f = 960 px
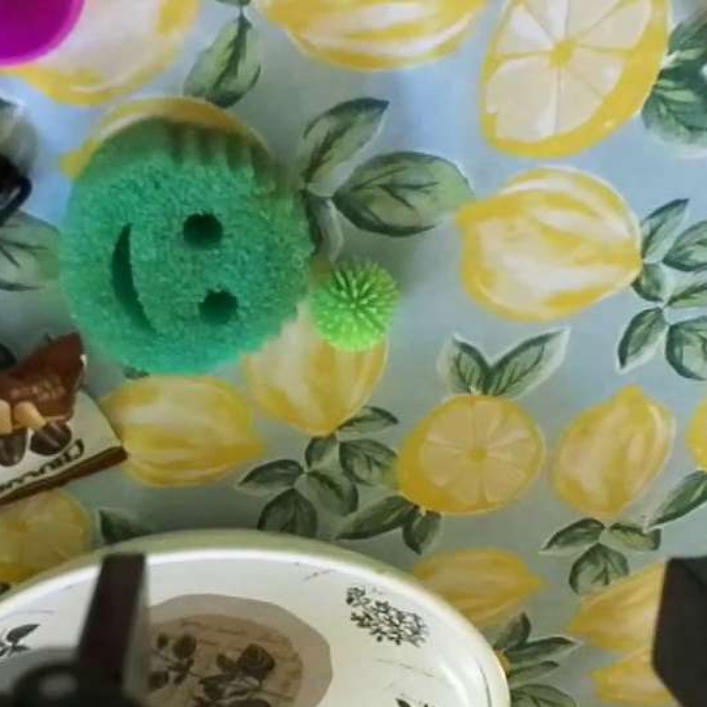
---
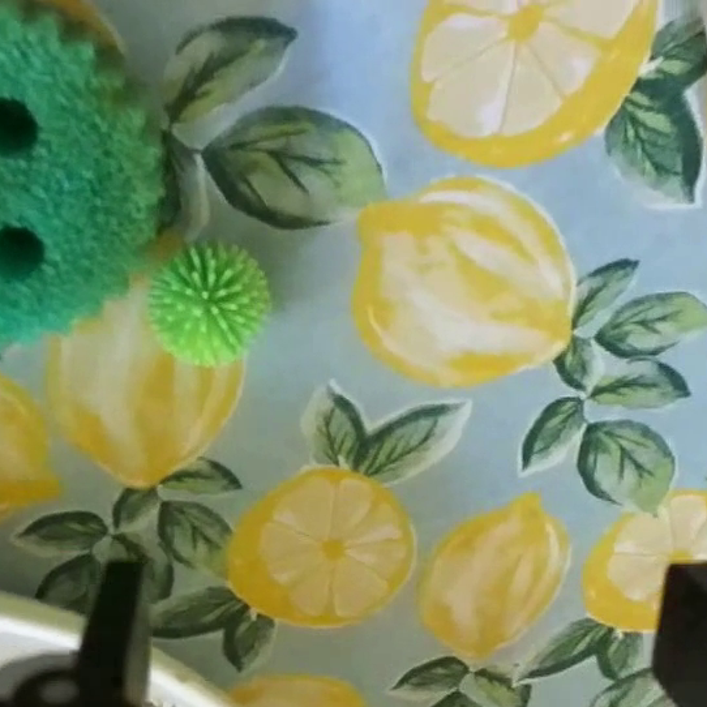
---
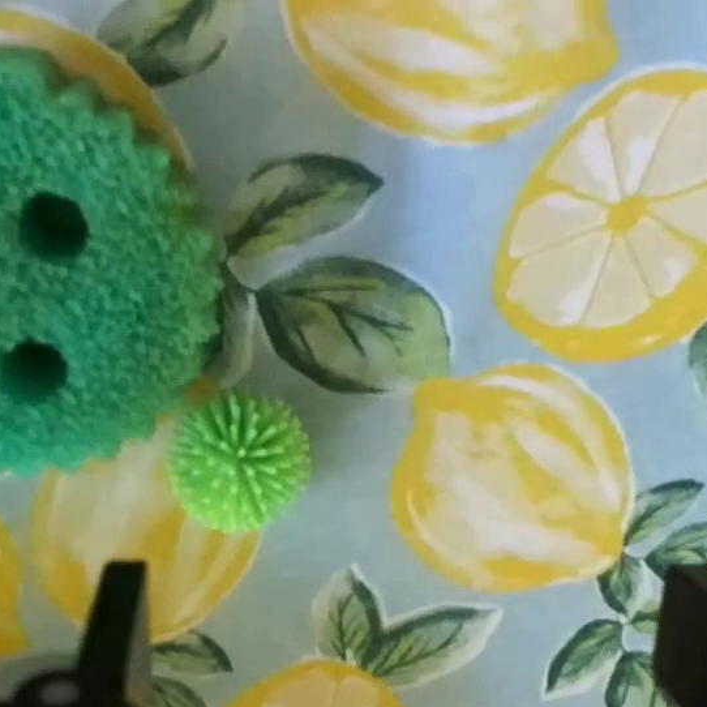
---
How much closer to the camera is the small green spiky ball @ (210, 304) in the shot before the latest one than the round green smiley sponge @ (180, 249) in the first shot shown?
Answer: 0.078 metres
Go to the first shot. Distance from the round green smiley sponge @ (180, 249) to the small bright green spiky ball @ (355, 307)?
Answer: 0.078 metres
